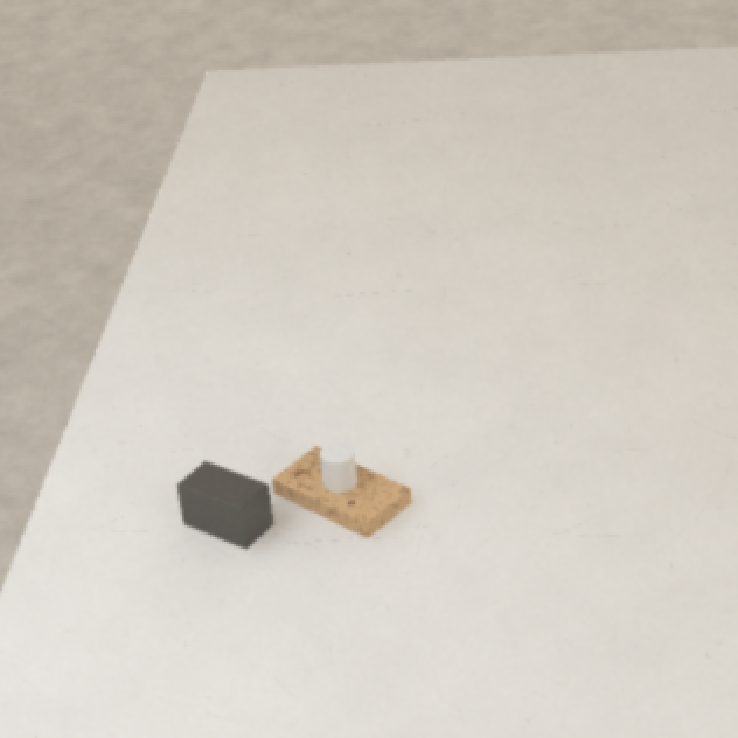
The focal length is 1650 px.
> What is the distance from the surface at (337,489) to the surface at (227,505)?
~84 mm
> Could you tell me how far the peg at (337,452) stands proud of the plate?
~26 mm
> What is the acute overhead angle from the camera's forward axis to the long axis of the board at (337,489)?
~48°
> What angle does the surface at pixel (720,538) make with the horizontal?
~0°
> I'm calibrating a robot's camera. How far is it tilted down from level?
~34°
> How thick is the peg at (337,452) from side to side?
~24 mm
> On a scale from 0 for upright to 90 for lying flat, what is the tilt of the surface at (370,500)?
~89°
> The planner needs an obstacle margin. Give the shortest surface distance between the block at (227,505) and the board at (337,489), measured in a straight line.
~27 mm
